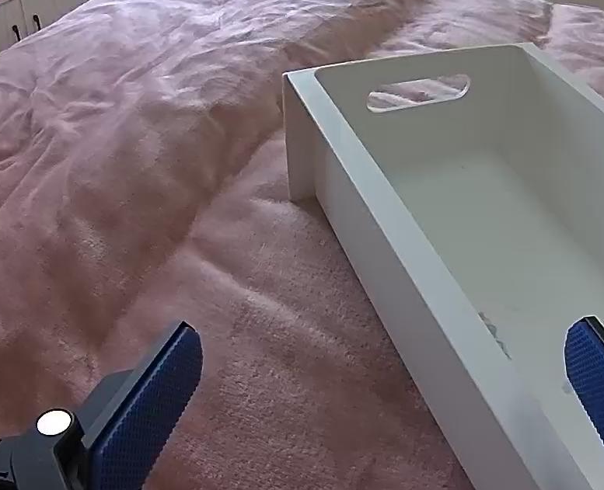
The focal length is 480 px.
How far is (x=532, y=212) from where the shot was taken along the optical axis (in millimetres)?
320

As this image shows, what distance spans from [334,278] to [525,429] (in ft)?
0.57

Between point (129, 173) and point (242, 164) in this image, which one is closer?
point (129, 173)

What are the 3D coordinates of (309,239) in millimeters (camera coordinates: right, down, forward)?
(5, -3, 311)

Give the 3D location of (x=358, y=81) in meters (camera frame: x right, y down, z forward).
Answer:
(0.034, -0.101, 0.284)

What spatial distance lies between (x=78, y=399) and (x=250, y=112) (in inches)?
10.90

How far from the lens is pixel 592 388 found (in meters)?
0.09

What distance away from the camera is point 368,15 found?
1.845 ft

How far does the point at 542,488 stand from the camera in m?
0.11

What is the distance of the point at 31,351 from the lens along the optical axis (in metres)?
0.25

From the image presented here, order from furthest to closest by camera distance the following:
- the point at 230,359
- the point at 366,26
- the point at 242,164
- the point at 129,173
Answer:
the point at 366,26
the point at 242,164
the point at 129,173
the point at 230,359

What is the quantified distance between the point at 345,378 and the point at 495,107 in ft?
0.75

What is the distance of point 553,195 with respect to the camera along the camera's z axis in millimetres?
306

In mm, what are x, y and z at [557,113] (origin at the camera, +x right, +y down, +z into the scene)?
(171, -87, 279)

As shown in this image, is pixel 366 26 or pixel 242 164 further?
pixel 366 26

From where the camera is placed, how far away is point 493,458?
0.535ft

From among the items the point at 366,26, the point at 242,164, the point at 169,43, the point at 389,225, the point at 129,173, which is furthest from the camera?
the point at 169,43

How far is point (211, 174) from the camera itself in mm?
368

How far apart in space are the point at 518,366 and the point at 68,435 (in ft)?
0.77

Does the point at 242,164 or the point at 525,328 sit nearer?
the point at 525,328

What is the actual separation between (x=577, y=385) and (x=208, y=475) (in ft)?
0.56

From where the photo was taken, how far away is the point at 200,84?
0.43 meters

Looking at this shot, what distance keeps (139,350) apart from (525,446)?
8.24 inches
